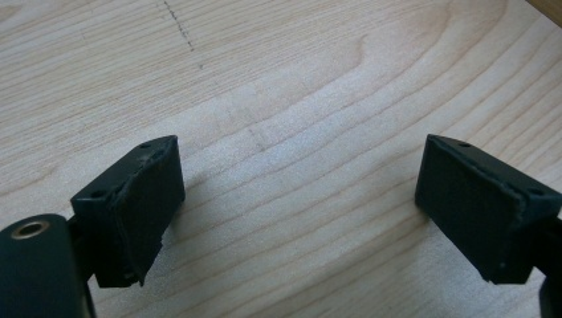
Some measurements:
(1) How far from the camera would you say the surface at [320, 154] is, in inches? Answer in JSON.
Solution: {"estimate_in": 4.2}
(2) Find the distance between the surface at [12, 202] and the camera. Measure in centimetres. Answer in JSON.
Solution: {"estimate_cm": 9.8}
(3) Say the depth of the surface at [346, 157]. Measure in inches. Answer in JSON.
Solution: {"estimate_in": 4.2}
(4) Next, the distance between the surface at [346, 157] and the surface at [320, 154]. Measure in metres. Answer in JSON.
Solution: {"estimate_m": 0.010}
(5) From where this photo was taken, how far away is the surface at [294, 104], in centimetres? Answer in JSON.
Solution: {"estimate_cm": 11.6}
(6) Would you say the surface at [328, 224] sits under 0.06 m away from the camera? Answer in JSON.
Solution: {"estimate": false}
